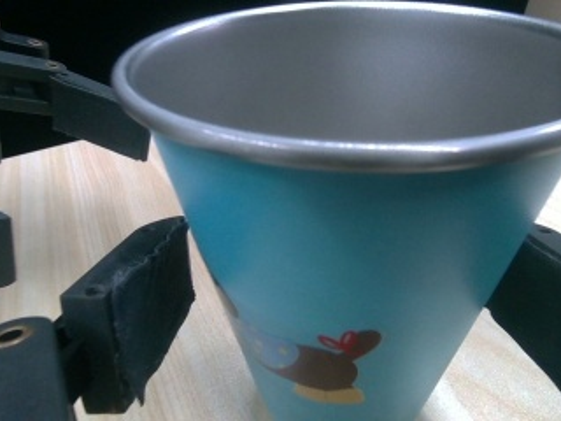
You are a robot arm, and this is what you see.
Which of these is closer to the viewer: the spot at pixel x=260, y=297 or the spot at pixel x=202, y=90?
spot at pixel x=260, y=297
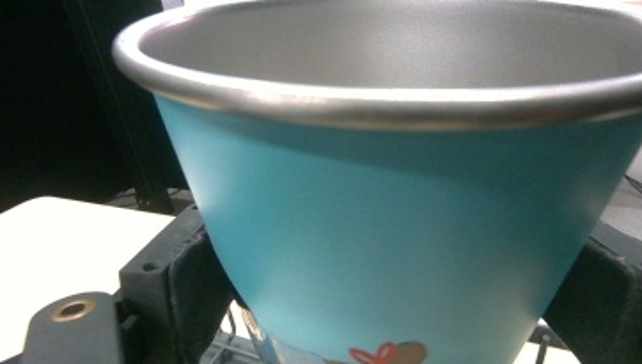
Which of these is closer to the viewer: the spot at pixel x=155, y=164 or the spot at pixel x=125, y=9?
spot at pixel x=125, y=9
